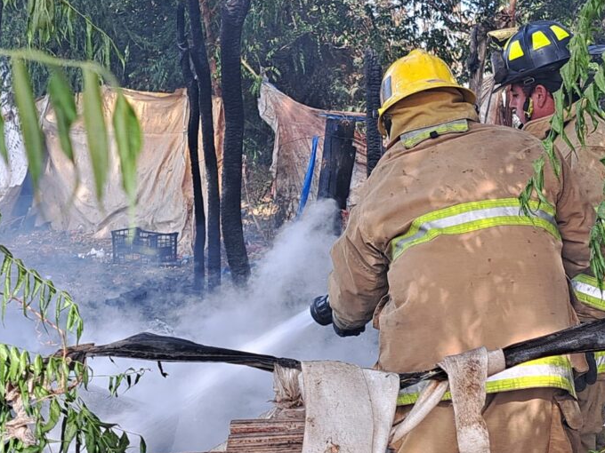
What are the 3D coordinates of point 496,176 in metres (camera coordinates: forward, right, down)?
(2.62, 0.60, -0.16)

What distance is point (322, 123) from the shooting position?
7.02m

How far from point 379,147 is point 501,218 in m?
4.02

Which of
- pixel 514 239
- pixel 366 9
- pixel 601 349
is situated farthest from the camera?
pixel 366 9

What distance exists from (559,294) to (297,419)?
3.43ft

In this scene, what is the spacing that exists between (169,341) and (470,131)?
133 centimetres

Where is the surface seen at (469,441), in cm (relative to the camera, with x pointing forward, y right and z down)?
(201, 40, 51)

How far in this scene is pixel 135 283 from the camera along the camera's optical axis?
6.98 meters

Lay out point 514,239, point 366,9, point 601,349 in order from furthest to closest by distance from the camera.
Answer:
point 366,9 > point 514,239 > point 601,349

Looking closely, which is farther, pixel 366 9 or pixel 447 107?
pixel 366 9

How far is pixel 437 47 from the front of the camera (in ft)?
21.1

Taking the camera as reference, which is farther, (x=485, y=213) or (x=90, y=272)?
(x=90, y=272)

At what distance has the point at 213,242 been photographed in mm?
6845

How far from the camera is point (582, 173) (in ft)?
9.89

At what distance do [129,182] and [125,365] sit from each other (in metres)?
6.48

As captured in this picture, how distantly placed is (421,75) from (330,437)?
4.42ft

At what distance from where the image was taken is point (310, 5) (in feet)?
20.9

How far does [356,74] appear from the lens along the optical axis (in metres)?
6.64

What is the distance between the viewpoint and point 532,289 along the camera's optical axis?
2.59m

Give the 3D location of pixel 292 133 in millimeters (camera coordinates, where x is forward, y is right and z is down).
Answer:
(6881, -81, -748)

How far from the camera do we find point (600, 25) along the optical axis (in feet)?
20.3

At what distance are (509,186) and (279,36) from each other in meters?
4.16

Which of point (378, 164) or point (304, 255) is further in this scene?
point (304, 255)
